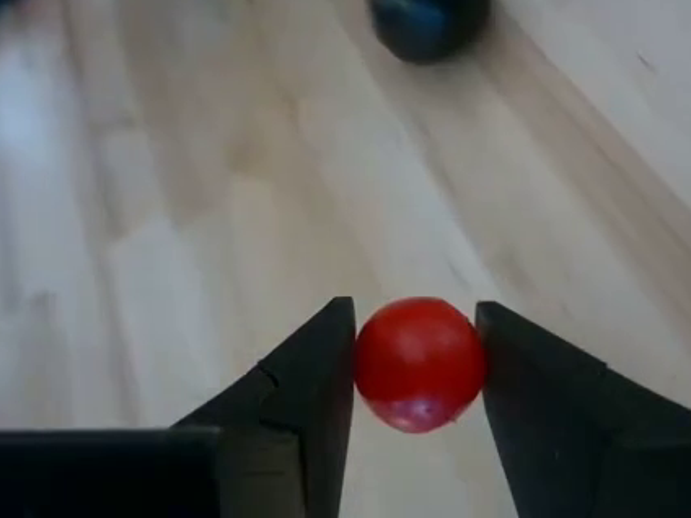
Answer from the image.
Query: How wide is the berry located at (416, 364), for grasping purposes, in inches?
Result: 0.9 in
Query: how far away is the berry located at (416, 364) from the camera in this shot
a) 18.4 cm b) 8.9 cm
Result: b)
